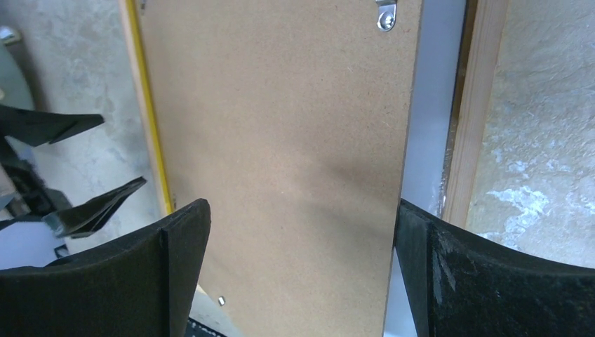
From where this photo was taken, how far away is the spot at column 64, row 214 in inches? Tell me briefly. That's 10.4 in.
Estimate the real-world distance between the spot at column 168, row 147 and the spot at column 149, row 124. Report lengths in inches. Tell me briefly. I'd say 1.3 in.
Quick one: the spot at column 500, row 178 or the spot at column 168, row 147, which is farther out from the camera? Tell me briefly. The spot at column 168, row 147, I'd say.
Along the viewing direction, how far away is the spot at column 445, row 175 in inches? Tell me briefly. Approximately 8.6 in.
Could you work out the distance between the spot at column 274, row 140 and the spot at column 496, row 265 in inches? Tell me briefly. About 5.8 in, straight-line.
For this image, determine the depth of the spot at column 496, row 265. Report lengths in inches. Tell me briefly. Roughly 2.7 in.
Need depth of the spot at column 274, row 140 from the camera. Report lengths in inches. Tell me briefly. Approximately 7.7 in.
